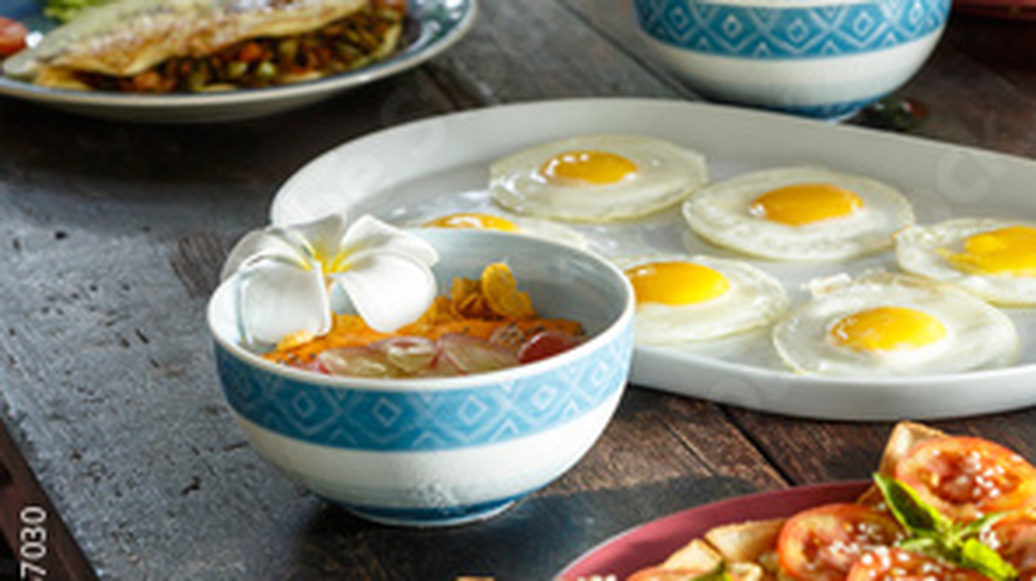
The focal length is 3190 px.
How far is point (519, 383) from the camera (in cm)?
103.6
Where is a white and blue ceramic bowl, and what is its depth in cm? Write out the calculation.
Pixel: (442, 414)
Endpoints: (257, 449), (628, 348)
Span in the image = √((628 − 257)² + (449 − 348)²) = 385 px
Physical span ≈ 12.6 cm
Depth = focal length × physical span / span in the image = 3190 × 12.6 / 385 = 104.4 cm
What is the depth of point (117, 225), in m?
1.301
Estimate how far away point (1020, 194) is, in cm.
130.4
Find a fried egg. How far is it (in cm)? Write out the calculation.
Pixel: (894, 330)
Endpoints: (775, 330), (1016, 334)
Span in the image = √((1016 − 775)² + (334 − 330)²) = 241 px
Physical span ≈ 8.9 cm
Depth = focal length × physical span / span in the image = 3190 × 8.9 / 241 = 117.8 cm
